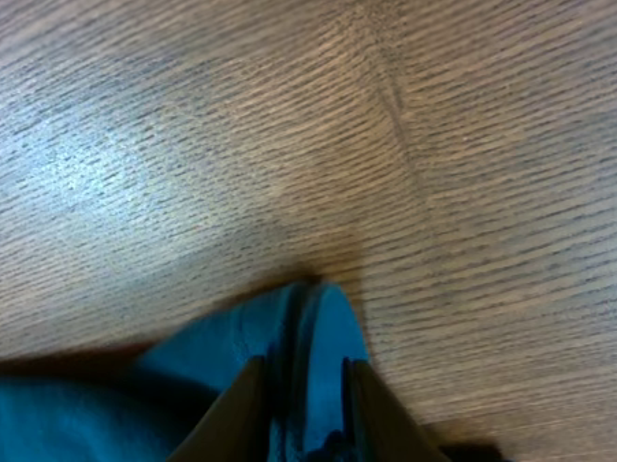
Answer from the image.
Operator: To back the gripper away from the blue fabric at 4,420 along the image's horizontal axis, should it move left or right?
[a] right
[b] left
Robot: [a]
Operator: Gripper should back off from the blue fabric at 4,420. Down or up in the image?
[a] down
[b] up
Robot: [b]
